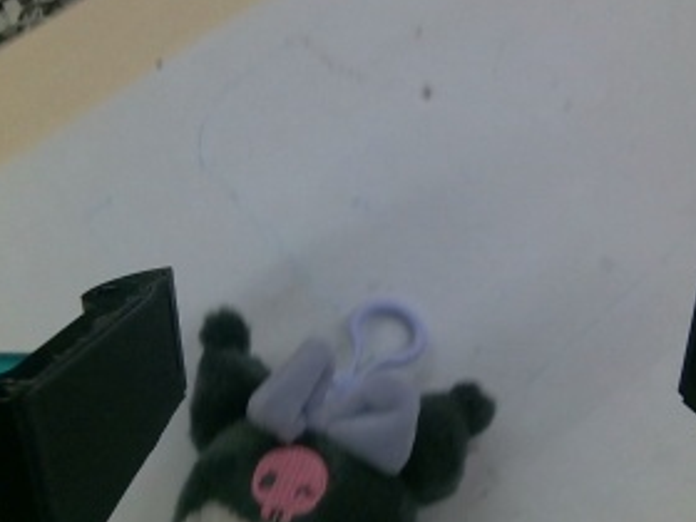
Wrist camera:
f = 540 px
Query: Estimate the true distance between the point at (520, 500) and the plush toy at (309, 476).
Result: Just about 79 mm.
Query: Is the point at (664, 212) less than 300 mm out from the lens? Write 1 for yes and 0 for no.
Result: 1
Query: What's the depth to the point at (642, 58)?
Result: It's roughly 224 mm from the lens.
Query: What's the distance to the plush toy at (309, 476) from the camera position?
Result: Its depth is about 135 mm.
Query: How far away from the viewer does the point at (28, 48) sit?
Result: Around 284 mm.
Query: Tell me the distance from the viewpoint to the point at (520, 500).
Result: Approximately 172 mm.
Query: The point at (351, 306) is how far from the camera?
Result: 200 mm.
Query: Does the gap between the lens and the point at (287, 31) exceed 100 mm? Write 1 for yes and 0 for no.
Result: 1
